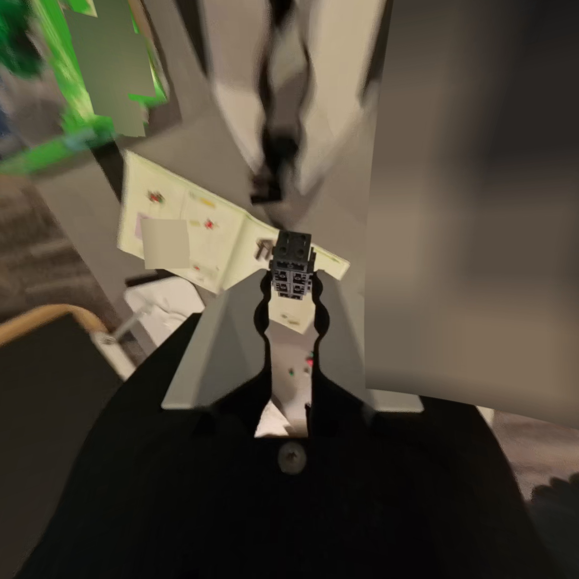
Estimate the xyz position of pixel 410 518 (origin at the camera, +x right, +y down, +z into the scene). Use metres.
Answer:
(0.021, 0.040, 0.042)

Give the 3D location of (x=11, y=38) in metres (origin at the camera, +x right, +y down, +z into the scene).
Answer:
(-0.299, -0.270, 0.261)

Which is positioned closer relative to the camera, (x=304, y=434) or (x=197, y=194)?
(x=197, y=194)

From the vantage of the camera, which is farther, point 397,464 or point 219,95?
point 219,95

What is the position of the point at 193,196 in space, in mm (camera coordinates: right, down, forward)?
(-154, -150, 390)

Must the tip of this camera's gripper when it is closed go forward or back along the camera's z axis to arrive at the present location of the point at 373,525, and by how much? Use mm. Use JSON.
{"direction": "back", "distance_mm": 103}

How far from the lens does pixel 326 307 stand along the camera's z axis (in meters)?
0.098

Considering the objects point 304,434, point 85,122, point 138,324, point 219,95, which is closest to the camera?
point 219,95

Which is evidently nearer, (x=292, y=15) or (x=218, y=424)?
(x=218, y=424)

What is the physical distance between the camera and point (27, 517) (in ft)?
0.917

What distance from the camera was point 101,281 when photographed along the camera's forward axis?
504mm

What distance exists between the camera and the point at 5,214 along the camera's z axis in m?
1.256

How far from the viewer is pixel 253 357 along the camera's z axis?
0.077 m

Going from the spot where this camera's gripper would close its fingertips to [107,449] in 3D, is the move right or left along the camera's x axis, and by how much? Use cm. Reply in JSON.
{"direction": "left", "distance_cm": 4.1}

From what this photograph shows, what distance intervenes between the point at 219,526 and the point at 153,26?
47.3 centimetres

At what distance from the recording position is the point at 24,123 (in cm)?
30.1

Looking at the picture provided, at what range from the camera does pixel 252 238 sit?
395mm

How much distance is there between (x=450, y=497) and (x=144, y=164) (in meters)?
0.478

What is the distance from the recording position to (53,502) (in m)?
0.299

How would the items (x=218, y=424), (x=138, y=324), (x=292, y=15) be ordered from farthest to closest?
(x=138, y=324) → (x=292, y=15) → (x=218, y=424)

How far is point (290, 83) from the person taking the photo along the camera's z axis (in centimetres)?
30.7

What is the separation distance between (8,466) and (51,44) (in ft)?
1.509

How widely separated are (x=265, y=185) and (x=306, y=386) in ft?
1.447

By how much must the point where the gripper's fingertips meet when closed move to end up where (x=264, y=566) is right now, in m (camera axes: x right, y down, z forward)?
(-0.004, 0.052, -0.107)

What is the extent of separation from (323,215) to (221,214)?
16.7 cm

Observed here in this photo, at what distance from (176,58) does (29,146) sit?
222 millimetres

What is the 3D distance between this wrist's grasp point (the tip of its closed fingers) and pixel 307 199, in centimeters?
26.2
